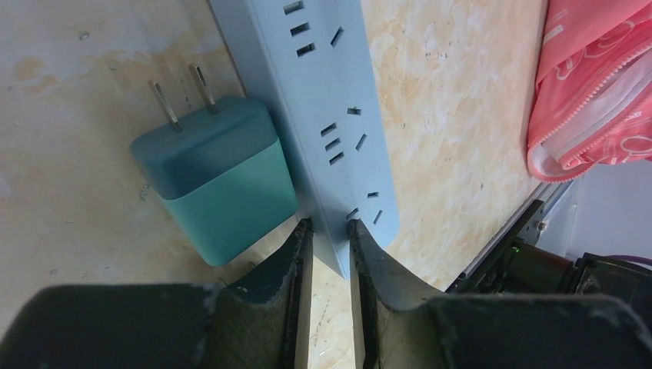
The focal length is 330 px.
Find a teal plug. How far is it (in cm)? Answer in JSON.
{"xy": [209, 157], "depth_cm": 9.8}
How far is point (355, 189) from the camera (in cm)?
14.3
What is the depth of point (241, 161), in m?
0.105
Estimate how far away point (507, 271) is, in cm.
36.7
